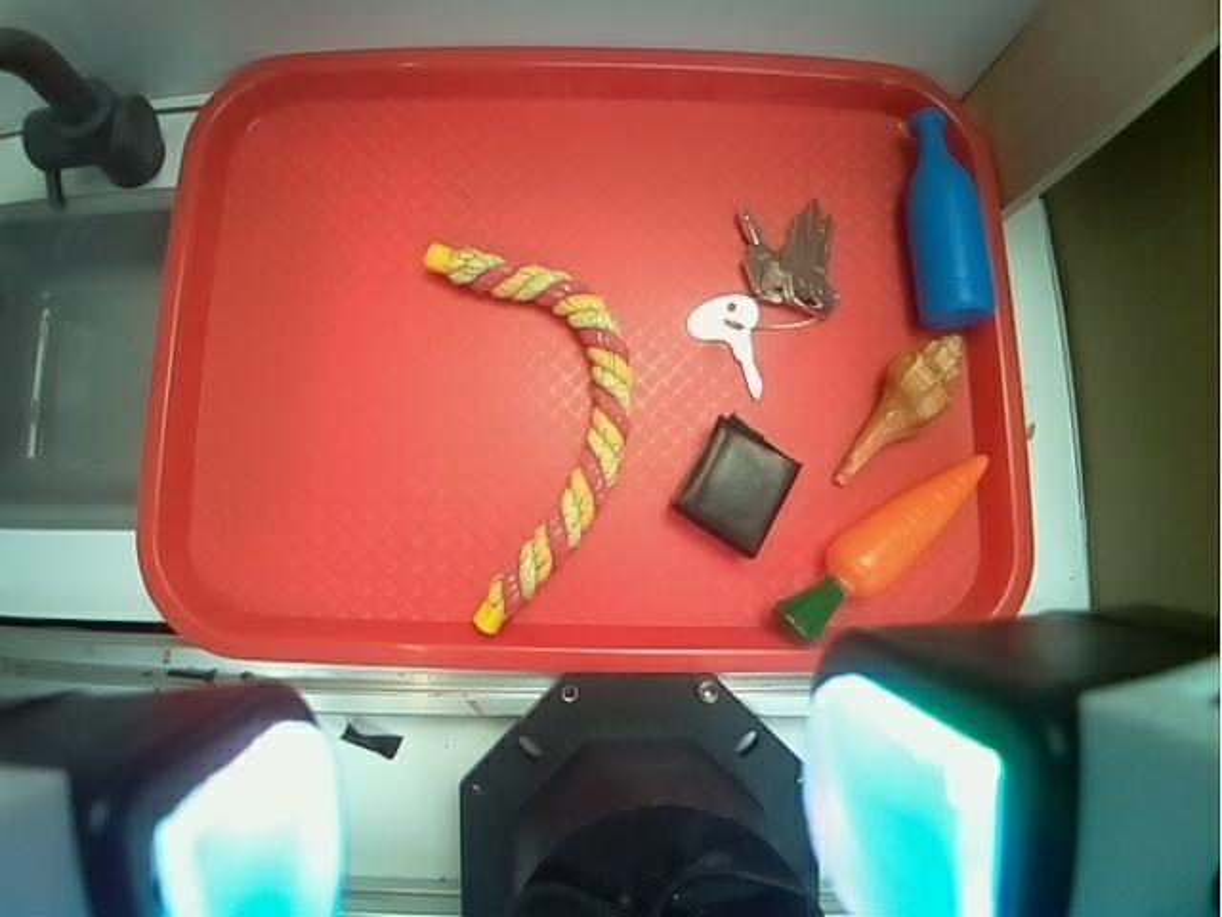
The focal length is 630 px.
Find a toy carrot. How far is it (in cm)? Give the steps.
Location: (898, 537)
Edges: (866, 517), (906, 569)
Span in the image = √((906 − 866)² + (569 − 517)²) = 66 px
Physical span ≈ 2.9 cm
Depth = focal length × physical span / span in the image = 630 × 2.9 / 66 = 27.7 cm
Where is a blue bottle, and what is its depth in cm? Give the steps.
Location: (948, 218)
Edges: (905, 224), (982, 214)
Span in the image = √((982 − 905)² + (224 − 214)²) = 78 px
Physical span ≈ 3.6 cm
Depth = focal length × physical span / span in the image = 630 × 3.6 / 78 = 29.1 cm
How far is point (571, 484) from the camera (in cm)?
28.4
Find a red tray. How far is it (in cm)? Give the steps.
Location: (323, 383)
Edges: (155, 361), (1016, 361)
Span in the image = 1016 − 155 = 861 px
Physical span ≈ 41.1 cm
Depth = focal length × physical span / span in the image = 630 × 41.1 / 861 = 30.1 cm
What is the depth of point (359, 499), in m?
0.29
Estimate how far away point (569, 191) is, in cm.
31.2
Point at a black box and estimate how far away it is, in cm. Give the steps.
Location: (736, 488)
Edges: (712, 533), (763, 439)
Span in the image = √((763 − 712)² + (533 − 439)²) = 107 px
Physical span ≈ 4.7 cm
Depth = focal length × physical span / span in the image = 630 × 4.7 / 107 = 27.7 cm
